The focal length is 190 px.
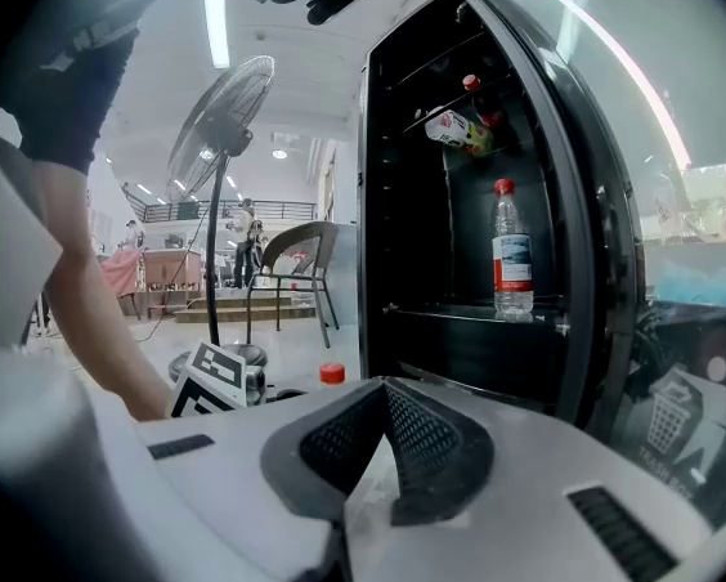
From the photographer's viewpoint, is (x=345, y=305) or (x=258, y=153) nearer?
(x=345, y=305)

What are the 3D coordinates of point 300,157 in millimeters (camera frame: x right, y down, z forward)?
(-2442, -4933, 6336)

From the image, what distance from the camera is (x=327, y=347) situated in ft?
3.348

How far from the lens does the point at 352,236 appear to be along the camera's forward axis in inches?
61.42

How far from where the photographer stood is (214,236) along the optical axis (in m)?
0.764

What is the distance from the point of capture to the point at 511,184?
9.87 inches

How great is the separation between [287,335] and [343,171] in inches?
112.69

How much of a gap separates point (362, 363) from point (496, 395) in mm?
264

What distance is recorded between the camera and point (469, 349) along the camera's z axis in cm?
25.7

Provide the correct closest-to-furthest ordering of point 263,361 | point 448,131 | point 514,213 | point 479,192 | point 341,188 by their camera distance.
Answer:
point 514,213 → point 448,131 → point 479,192 → point 263,361 → point 341,188

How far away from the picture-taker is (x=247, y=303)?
1043mm

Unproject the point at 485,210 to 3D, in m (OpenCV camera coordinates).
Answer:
(0.334, -0.225, 0.446)

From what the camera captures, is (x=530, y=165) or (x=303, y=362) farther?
(x=303, y=362)

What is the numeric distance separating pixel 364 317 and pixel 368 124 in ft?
1.465

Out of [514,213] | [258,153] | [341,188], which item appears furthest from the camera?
[258,153]

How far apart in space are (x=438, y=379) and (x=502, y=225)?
11.13 inches

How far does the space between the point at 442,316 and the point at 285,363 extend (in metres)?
0.740

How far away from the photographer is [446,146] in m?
0.513

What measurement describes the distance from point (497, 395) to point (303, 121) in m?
3.681

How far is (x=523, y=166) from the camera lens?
34.1 cm

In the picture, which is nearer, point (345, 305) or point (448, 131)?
point (448, 131)

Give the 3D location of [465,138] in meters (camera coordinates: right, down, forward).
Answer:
(0.250, -0.393, 0.374)

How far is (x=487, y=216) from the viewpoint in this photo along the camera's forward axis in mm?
446
